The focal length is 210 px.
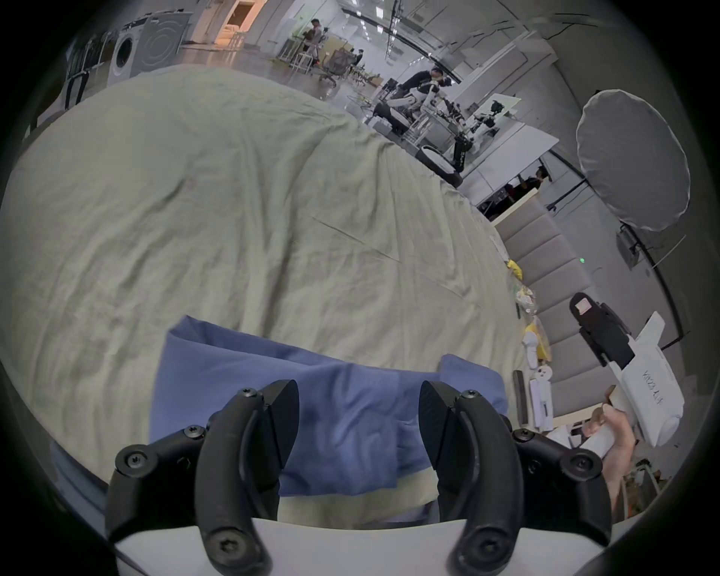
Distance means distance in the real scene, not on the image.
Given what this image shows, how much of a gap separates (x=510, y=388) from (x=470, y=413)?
51.5cm

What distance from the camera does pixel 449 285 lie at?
432 mm

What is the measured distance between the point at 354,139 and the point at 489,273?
62.3 centimetres

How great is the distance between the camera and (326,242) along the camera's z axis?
28.6 cm

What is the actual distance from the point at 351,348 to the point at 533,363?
2.321 feet

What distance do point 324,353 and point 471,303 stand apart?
15.21 inches

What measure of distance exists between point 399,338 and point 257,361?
0.603ft

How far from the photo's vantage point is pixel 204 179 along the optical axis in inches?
8.40

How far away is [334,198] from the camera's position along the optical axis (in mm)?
345

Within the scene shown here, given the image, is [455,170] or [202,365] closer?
[202,365]

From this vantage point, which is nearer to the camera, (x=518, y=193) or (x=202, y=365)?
(x=202, y=365)

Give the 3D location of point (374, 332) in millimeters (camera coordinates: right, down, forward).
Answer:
(17, 54, 261)

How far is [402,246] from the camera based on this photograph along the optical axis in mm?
391

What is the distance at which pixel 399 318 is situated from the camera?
0.299m

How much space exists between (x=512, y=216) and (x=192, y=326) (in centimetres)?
145.6

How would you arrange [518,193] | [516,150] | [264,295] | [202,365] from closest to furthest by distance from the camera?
[202,365] < [264,295] < [516,150] < [518,193]

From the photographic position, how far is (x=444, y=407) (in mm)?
79

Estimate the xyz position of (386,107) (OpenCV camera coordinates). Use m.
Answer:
(0.439, -3.101, 2.771)

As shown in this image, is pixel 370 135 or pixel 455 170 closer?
pixel 370 135

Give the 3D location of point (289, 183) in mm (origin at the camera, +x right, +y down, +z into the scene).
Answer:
(-112, -166, 299)

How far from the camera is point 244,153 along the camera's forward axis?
275 mm

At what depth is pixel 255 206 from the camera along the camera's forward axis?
0.244 m

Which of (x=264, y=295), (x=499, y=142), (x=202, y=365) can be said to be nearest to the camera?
(x=202, y=365)
